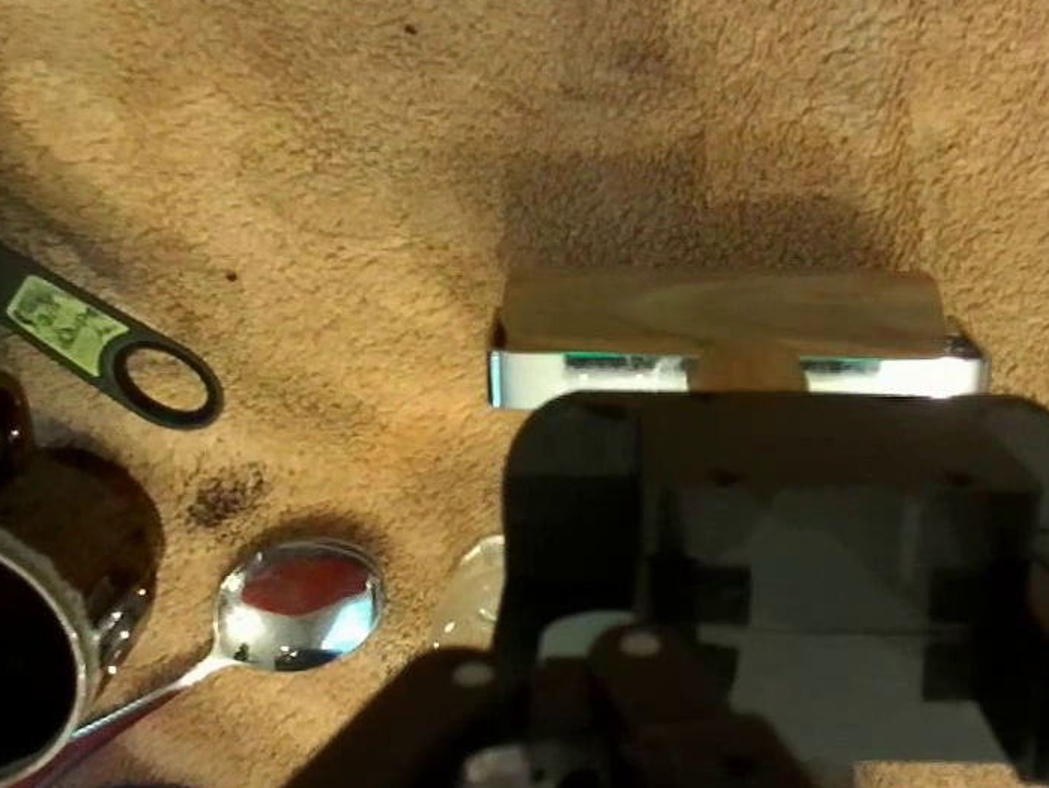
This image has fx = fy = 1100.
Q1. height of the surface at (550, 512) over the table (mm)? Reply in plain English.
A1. It's 177 mm up.

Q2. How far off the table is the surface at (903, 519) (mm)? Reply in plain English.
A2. It's 199 mm up.

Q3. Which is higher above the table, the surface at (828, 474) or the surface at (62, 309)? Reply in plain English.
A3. It's the surface at (828, 474).

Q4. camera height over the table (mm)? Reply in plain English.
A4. The camera is at 333 mm.

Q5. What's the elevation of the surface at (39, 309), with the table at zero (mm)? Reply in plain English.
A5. It's 34 mm up.

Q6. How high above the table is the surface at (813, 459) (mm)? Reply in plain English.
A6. It's 188 mm up.

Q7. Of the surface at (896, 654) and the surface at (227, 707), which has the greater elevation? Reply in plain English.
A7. It's the surface at (896, 654).

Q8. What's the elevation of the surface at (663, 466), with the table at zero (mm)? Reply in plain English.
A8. It's 188 mm up.

